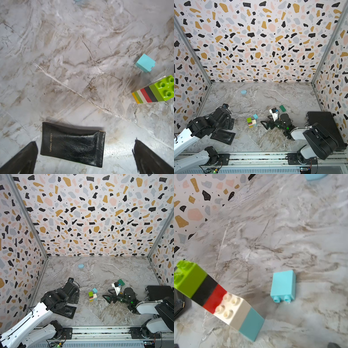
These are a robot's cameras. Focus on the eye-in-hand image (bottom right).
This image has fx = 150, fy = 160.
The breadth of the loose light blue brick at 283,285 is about 3 centimetres.
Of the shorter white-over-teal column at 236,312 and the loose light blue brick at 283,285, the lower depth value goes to the shorter white-over-teal column.
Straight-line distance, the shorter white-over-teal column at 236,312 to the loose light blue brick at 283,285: 8 centimetres.
